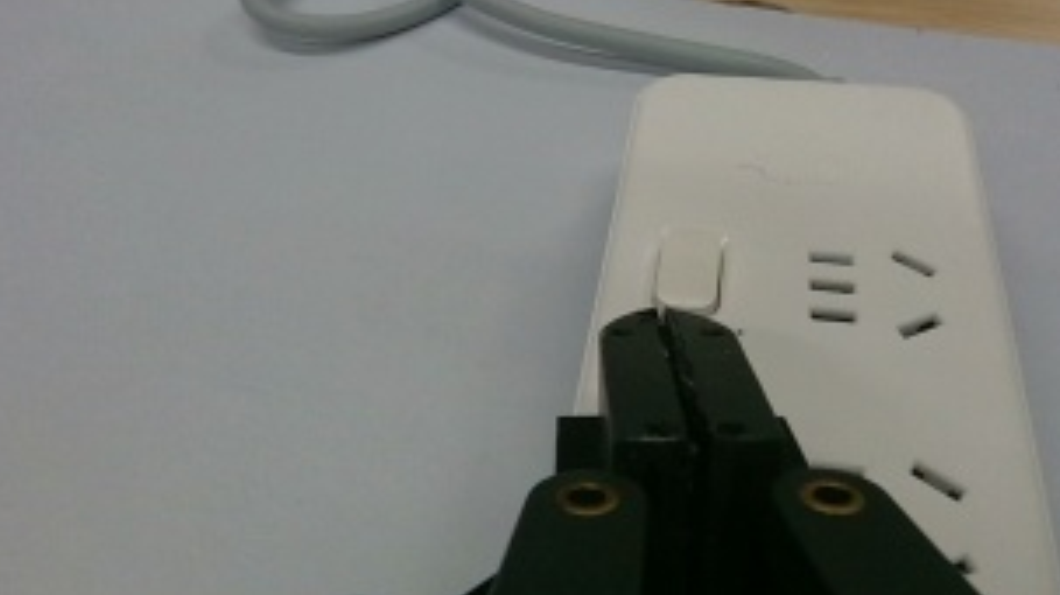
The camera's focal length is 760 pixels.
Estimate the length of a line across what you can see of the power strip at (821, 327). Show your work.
Actual size ≈ 6.8 cm
Endpoints: (603, 284), (1015, 366)
Apparent size = sqrt((1015 - 603)^2 + (366 - 284)^2) = 420 px
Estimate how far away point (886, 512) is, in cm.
6.7
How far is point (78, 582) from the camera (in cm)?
13.5
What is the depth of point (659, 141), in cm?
15.6
